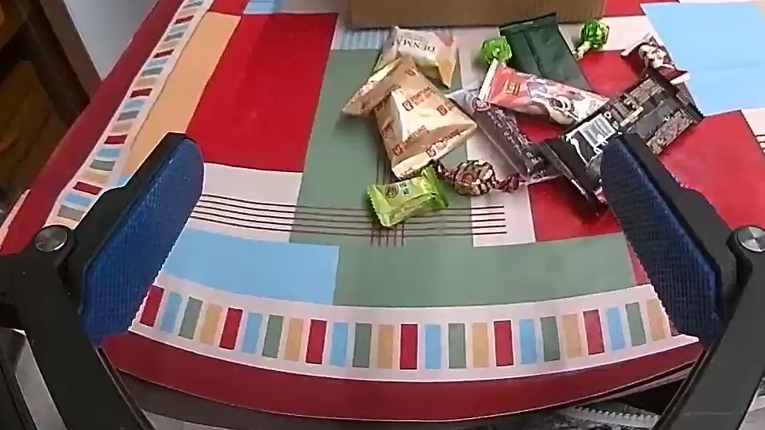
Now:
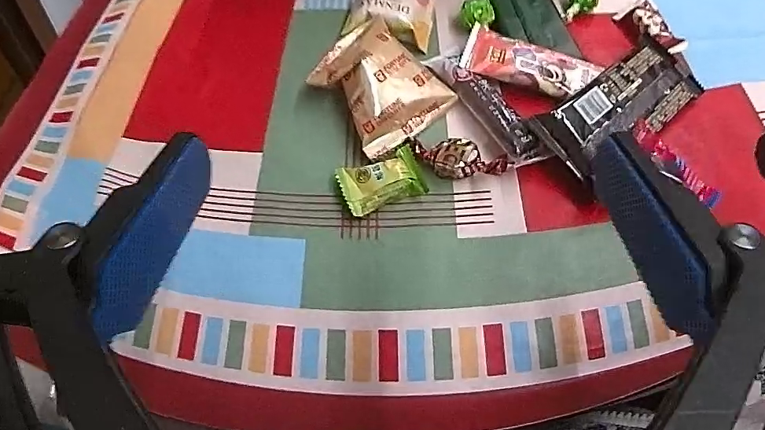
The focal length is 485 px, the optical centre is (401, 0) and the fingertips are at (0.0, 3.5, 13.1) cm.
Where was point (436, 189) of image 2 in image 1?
[455, 203]
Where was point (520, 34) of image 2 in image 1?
[534, 69]
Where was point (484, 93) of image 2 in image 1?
[500, 122]
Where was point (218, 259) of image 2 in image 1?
[261, 263]
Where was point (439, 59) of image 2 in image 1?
[460, 92]
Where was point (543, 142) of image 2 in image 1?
[552, 164]
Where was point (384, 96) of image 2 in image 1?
[411, 123]
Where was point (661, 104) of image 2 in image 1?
[661, 129]
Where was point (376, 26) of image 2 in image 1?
[405, 63]
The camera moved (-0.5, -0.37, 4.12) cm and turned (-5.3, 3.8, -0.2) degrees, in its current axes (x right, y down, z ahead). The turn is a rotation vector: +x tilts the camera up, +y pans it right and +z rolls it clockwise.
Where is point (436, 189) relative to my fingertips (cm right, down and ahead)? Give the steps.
Same point in image 1: (455, 203)
Lens distortion: too large to triangulate
Estimated depth: about 25.3 cm
Right of the camera: about 1.9 cm
Down from the camera: about 10.4 cm
Offset = (right, down, depth) - fingertips = (1.9, 10.4, 25.3) - (0.0, 3.5, 13.1) = (1.9, 6.9, 12.2) cm
Between the fingers? no
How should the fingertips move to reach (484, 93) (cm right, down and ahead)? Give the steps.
Same point in image 1: (500, 122)
Lens distortion: too large to triangulate
Estimated depth: about 28.6 cm
Right of the camera: about 5.0 cm
Down from the camera: about 5.7 cm
Offset = (right, down, depth) - fingertips = (5.0, 5.7, 28.6) - (0.0, 3.5, 13.1) = (5.0, 2.2, 15.5) cm
Between the fingers? no
